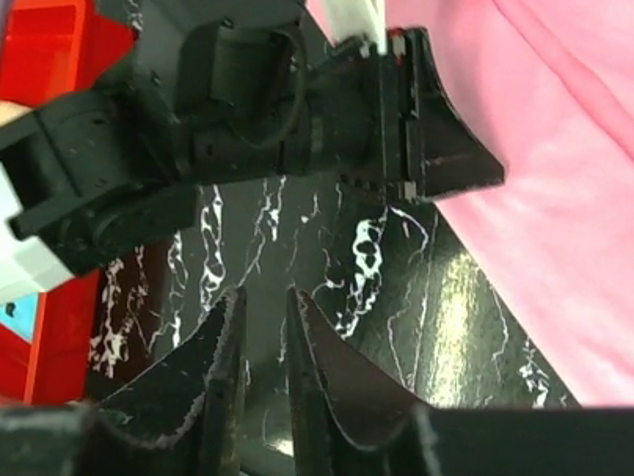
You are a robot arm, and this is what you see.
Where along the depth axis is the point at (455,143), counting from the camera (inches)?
15.1
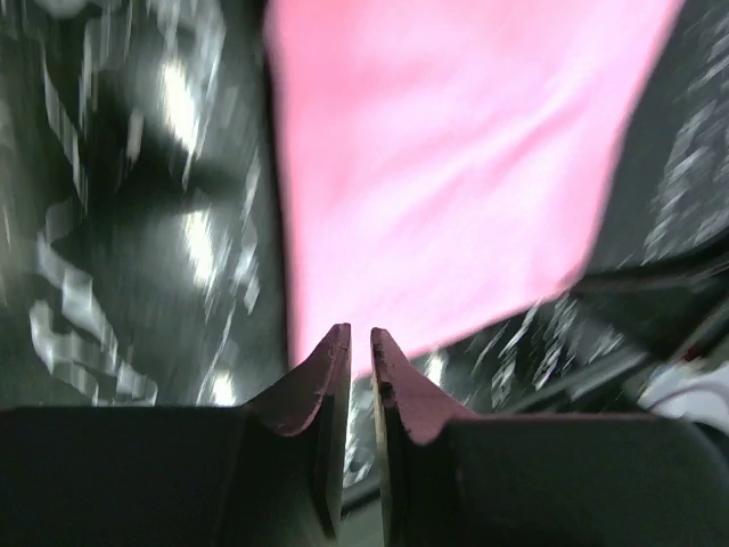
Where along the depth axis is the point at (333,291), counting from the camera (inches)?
9.3
